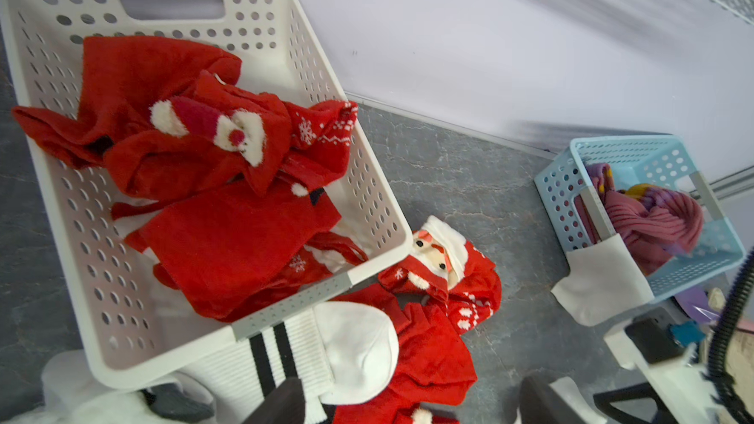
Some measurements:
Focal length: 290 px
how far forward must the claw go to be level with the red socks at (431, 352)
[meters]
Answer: About 0.132 meters along the axis.
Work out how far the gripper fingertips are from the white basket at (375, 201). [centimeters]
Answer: Approximately 19.5 centimeters.
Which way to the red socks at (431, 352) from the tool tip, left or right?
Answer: Right.
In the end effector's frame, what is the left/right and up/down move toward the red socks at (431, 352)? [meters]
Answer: Go 0.024 meters to the right and 0.129 meters down.
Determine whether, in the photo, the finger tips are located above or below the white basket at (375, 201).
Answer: In the photo, the finger tips are below the white basket at (375, 201).
